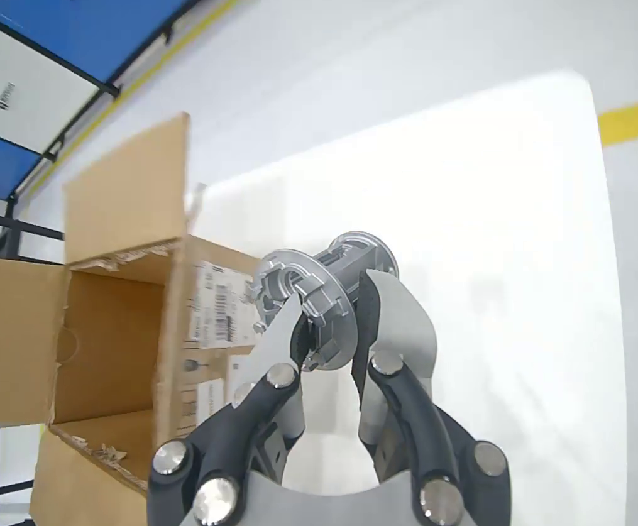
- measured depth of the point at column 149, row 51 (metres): 2.250
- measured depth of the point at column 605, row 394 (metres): 0.209
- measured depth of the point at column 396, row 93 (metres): 1.132
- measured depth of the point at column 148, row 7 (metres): 1.934
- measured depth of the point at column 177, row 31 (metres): 2.127
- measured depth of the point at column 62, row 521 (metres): 0.295
